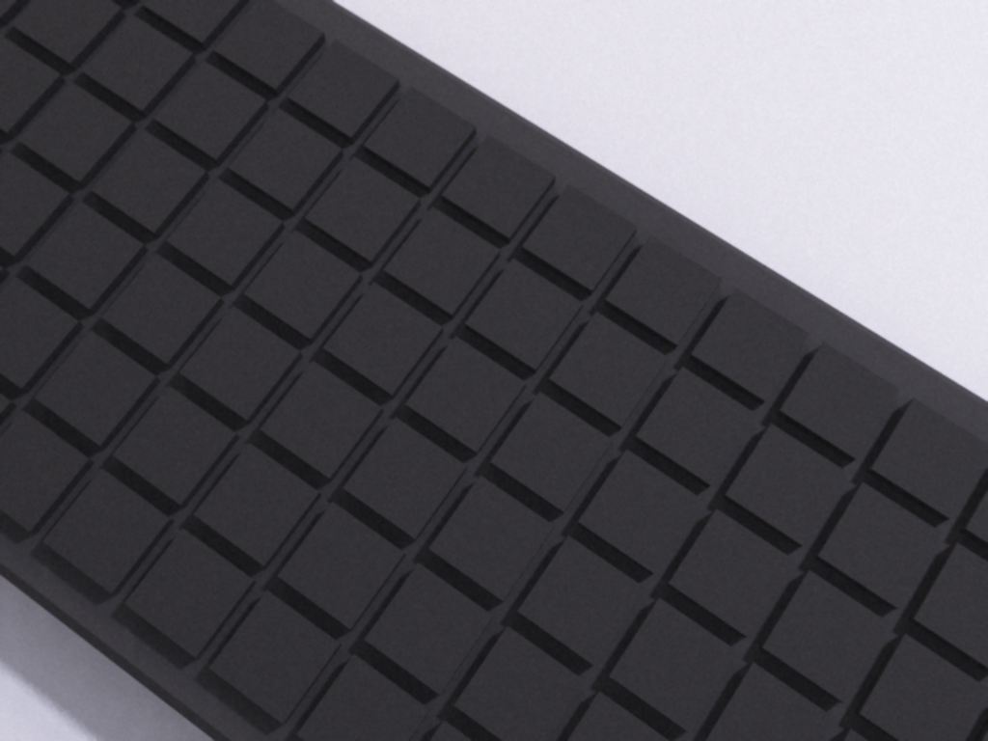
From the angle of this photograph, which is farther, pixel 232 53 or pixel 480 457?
pixel 232 53

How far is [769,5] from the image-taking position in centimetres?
24.5

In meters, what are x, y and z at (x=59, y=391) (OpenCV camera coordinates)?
(-0.080, 0.004, 0.203)

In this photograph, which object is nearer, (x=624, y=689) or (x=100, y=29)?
(x=624, y=689)

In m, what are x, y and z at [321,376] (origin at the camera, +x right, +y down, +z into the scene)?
(-0.032, 0.001, 0.203)

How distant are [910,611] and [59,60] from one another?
197 millimetres

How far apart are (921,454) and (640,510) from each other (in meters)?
0.052

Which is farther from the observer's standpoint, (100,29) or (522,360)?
(100,29)

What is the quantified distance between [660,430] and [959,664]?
2.56 inches

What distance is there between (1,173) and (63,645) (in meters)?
0.092

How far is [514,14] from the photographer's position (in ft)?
0.803

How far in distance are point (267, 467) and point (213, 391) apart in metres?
0.018

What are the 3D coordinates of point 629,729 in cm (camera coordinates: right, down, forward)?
(2.3, 6.0, 18.5)

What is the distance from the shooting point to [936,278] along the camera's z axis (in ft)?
0.742

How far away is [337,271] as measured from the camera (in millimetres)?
209

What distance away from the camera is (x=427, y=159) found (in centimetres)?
21.6

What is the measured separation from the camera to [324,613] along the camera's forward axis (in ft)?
0.635

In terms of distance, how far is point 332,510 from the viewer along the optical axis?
0.643 ft

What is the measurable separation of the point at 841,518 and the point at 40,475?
5.66 inches

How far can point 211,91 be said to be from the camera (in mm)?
221

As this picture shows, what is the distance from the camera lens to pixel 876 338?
20.8cm
